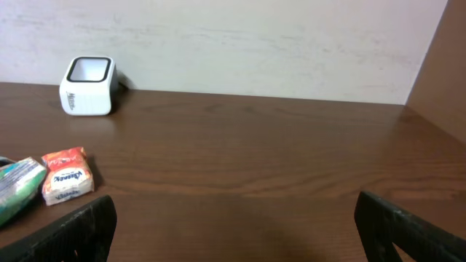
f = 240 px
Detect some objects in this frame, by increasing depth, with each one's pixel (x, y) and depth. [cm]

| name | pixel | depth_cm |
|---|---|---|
| green plastic packet | [20, 181] | 25.4 |
| orange and white packet | [69, 175] | 28.4 |
| white square cup | [89, 86] | 44.7 |

